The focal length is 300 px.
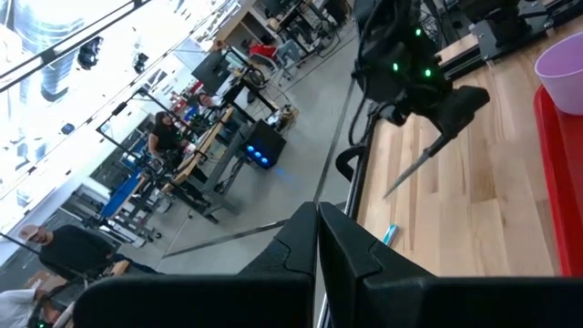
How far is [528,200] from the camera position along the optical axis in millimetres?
412

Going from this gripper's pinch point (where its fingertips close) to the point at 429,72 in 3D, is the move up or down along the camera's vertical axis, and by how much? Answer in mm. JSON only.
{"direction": "up", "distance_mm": 160}

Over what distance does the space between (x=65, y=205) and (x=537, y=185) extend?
6.096 metres

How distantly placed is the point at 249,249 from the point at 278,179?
36.95 inches

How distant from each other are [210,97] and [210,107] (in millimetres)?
130

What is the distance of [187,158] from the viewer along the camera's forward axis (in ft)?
11.990

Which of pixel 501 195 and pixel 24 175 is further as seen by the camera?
pixel 24 175

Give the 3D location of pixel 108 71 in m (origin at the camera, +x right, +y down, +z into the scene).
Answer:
(-3.136, -1.612, 4.958)

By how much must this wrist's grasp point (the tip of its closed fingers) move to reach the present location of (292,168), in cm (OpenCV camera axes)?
(-1.6, 0.1, 331.4)

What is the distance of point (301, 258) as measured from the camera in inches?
2.56

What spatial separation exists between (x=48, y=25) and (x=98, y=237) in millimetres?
2895

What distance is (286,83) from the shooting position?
19.836 feet

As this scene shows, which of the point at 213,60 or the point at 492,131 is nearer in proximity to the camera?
the point at 492,131

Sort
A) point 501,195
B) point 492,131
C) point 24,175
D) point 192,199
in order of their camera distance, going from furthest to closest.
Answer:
point 24,175 → point 192,199 → point 492,131 → point 501,195

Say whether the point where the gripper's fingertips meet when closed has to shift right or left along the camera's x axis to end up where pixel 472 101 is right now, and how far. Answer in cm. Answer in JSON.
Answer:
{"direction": "right", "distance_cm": 23.6}

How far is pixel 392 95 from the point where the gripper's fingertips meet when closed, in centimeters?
37.1

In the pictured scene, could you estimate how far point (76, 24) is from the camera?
13.247ft

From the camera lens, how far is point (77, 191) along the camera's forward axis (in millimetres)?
4926

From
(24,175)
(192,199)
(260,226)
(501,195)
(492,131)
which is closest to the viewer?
(501,195)

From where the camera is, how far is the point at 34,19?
12.320 feet

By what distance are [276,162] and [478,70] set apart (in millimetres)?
3325

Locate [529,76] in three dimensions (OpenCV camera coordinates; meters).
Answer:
(0.451, -0.172, 0.555)

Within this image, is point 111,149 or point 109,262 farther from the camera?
point 111,149

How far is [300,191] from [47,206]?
14.611 feet

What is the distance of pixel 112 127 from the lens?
4047 mm

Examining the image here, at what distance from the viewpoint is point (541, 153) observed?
0.426m

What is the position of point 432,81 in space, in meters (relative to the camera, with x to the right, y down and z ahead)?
(0.210, -0.129, 0.444)
